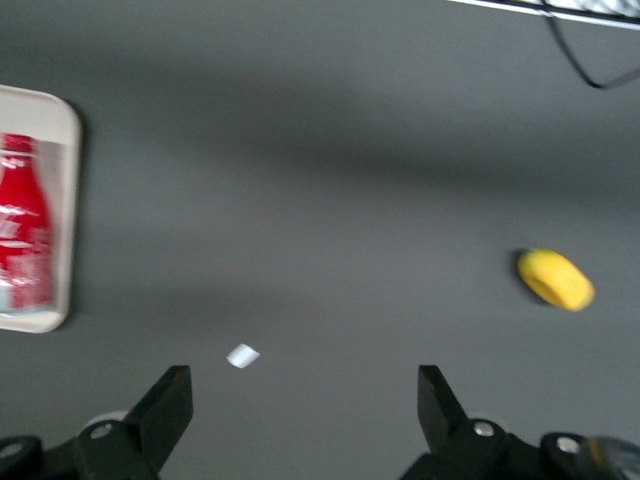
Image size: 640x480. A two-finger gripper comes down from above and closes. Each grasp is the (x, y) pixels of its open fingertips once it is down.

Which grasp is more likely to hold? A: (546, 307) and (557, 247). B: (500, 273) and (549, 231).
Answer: A

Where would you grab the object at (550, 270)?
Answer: [[527, 295], [569, 257]]

